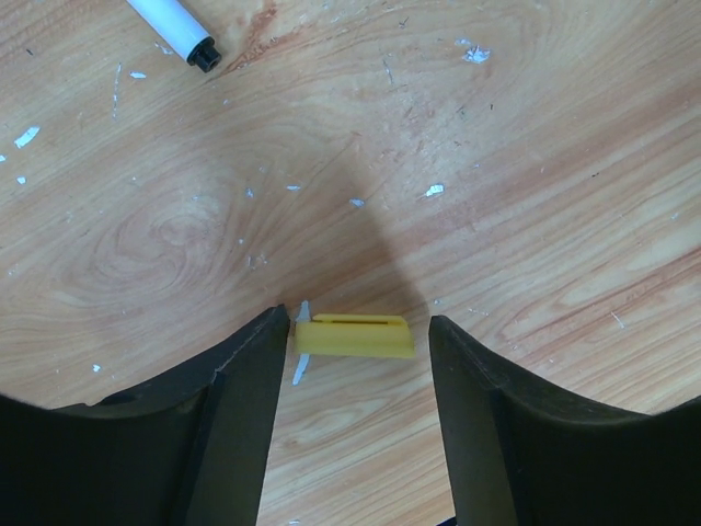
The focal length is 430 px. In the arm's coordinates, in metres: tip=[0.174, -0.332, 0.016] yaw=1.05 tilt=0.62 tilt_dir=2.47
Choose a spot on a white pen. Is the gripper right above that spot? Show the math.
White pen: at (171, 21)
Spot straight below the gripper: (355, 320)
Offset right in the image ~ -0.052 m
Offset up in the image ~ 0.089 m
Image right, in the arm's axes = (cos(yaw), sin(yaw)) = (cos(1.05), sin(1.05)) = (0.498, 0.867)
Image up, in the arm's axes = (-sin(yaw), cos(yaw)) = (-0.867, 0.498)
Move = offset right * image right + offset up * image up = -0.052 * (0.498, 0.867) + 0.089 * (-0.867, 0.498) = (-0.103, -0.001) m
Target = tip + move = (0.174, -0.332) + (-0.103, -0.001) = (0.071, -0.333) m
Length of the move = sqrt((-0.103)**2 + (-0.001)**2) = 0.103 m
Lined up (within 0.02 m)? 0.103 >= 0.02, so no
